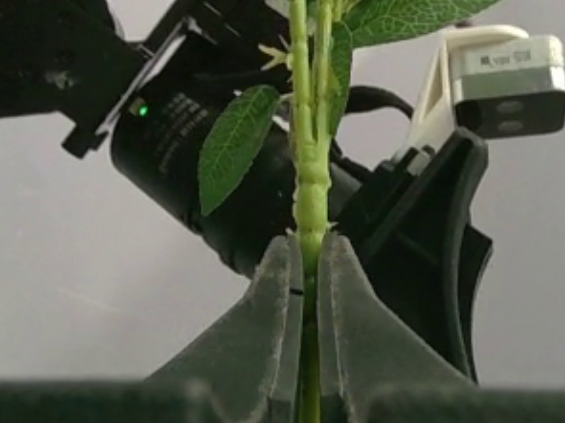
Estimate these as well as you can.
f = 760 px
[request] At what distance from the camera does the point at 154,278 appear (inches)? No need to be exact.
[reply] 33in, roughly.
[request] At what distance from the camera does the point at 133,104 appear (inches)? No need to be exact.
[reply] 12in, roughly.
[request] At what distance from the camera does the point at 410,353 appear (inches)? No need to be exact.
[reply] 3in, roughly.
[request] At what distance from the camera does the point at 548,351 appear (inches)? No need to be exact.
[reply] 29in, roughly.
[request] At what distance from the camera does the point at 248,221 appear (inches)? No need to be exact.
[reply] 11in, roughly.
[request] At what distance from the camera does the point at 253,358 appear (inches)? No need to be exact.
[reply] 3in, roughly.
